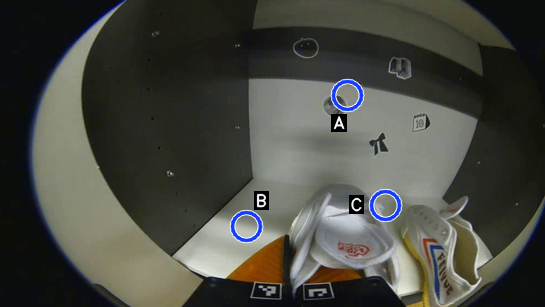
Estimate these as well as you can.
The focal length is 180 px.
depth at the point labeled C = 28.1 centimeters
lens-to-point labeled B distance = 23.4 centimeters
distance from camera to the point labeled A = 25.9 centimeters
